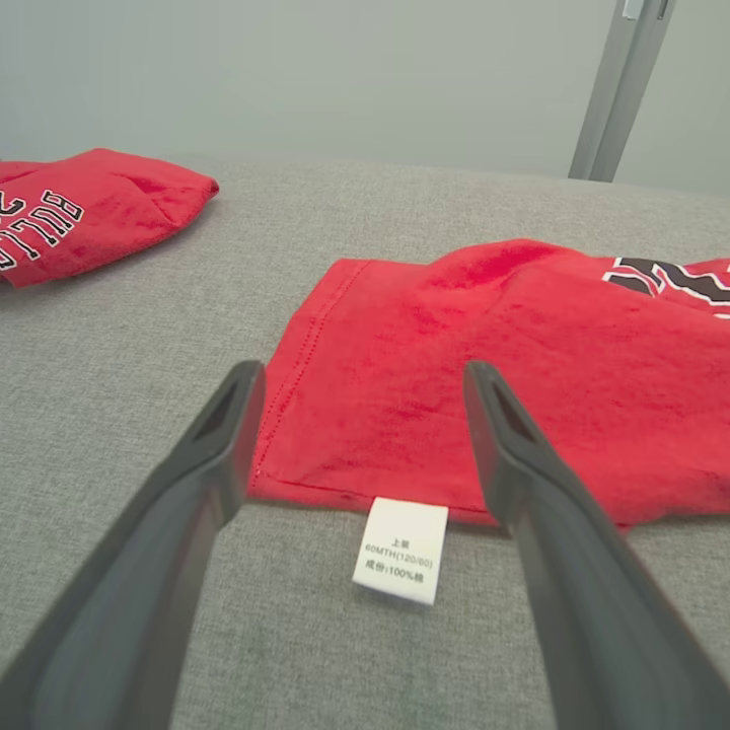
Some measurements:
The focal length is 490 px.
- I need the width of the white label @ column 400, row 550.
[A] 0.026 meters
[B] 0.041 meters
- [A]
